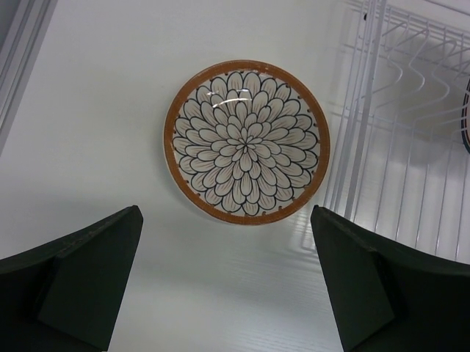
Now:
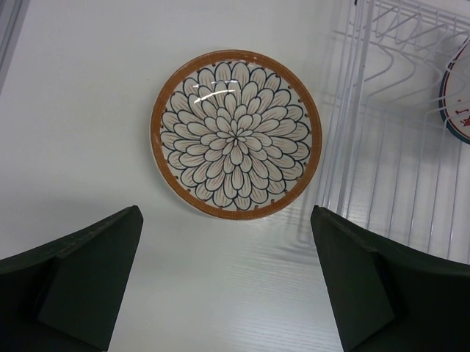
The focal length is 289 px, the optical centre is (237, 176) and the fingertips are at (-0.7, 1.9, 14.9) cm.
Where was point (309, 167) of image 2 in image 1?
[317, 175]
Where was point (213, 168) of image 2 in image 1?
[223, 174]
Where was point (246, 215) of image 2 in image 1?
[254, 220]
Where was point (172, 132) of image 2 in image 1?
[184, 137]
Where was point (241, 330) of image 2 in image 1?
[244, 335]
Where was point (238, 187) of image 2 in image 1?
[246, 193]
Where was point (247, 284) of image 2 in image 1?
[251, 289]
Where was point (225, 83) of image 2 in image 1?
[237, 91]
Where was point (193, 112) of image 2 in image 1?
[205, 119]
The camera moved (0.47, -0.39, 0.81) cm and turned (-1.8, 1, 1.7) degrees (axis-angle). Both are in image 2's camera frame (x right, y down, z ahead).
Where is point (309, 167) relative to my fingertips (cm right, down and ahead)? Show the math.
Match in image 1: (317, 175)
Lens distortion: small
Without the rotation = (317, 175) rotated by (1.8, -1, -1.7) degrees = (311, 164)
Disparity in y = 164 - 167 = -3 px, too small to triangulate
Estimated depth ≈ 34.9 cm
Right of the camera = (x - centre x) · depth / focal length = (309 - 237) · 34.9 / 289 = 8.7 cm
Down from the camera = (y - centre y) · depth / focal length = (167 - 176) · 34.9 / 289 = -1.1 cm
Offset = (right, down, depth) - fingertips = (8.7, -1.1, 34.9) - (-0.7, 1.9, 14.9) = (9.4, -3.0, 20.0) cm
Is that point where the fingertips would close? no
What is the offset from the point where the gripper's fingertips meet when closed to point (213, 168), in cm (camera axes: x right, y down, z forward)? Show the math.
Match in image 1: (223, 174)
Lens distortion: small
Without the rotation = (223, 174) rotated by (1.8, -1, -1.7) degrees = (218, 165)
Disparity in x = 218 - 213 = 5 px, too small to triangulate
Estimated depth ≈ 35.5 cm
Right of the camera = (x - centre x) · depth / focal length = (213 - 237) · 35.5 / 289 = -2.9 cm
Down from the camera = (y - centre y) · depth / focal length = (168 - 176) · 35.5 / 289 = -1.0 cm
Offset = (right, down, depth) - fingertips = (-2.9, -1.0, 35.5) - (-0.7, 1.9, 14.9) = (-2.2, -2.9, 20.6) cm
Is that point where the fingertips would close? no
